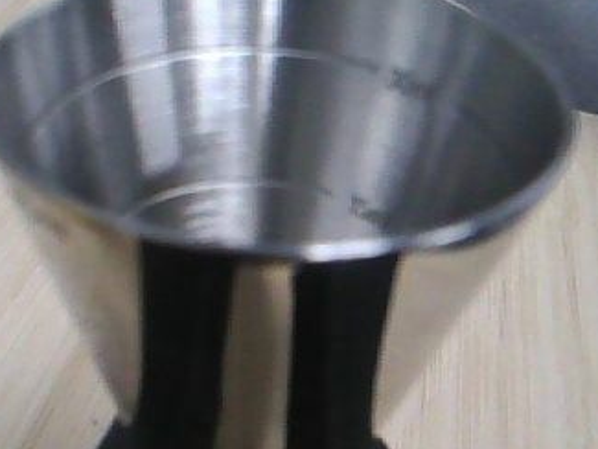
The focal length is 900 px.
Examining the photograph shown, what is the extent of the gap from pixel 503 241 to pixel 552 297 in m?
0.202

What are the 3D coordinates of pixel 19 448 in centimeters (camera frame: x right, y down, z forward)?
(-5.7, 4.6, 18.3)

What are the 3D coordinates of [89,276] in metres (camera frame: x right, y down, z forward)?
(-0.015, 0.004, 0.062)

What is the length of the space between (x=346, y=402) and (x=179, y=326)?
0.017m

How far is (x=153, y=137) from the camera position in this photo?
0.093 meters

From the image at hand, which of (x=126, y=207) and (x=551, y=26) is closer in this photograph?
(x=126, y=207)

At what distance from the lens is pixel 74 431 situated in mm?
190

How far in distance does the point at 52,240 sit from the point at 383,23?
0.148 feet

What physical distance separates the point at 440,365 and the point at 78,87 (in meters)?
0.163

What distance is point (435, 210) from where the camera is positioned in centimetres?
9.1

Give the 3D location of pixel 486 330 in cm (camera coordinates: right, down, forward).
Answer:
(5.0, 2.8, 24.5)

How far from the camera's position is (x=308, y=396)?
68mm

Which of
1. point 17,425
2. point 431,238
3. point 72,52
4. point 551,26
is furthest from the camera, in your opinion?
point 551,26

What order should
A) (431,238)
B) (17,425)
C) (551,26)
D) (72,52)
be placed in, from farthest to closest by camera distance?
(551,26) > (17,425) > (72,52) > (431,238)

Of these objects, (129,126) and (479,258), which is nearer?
(479,258)

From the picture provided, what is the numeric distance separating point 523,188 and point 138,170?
0.128 ft

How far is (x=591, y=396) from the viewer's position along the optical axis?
0.767 feet

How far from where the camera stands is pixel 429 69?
0.092 m

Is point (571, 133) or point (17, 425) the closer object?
point (571, 133)

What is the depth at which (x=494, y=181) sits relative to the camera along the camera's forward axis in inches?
3.29

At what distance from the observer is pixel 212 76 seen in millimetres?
94

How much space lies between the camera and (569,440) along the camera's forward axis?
0.220 meters

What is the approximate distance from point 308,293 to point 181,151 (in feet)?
0.136
